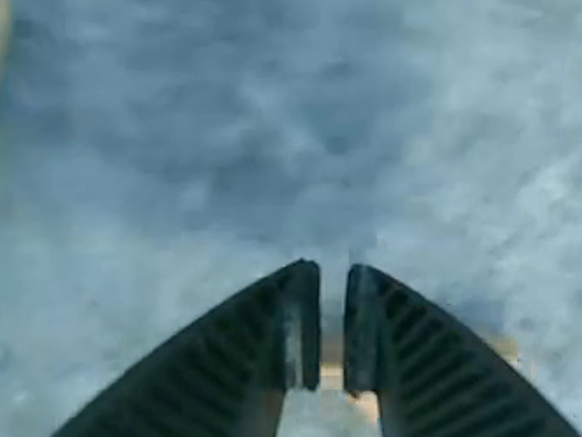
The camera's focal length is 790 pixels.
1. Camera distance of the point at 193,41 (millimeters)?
122 millimetres
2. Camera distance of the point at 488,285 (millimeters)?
133 millimetres
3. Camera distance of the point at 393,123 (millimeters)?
124 millimetres
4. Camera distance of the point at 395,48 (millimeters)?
120 millimetres
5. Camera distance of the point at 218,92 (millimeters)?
125 millimetres
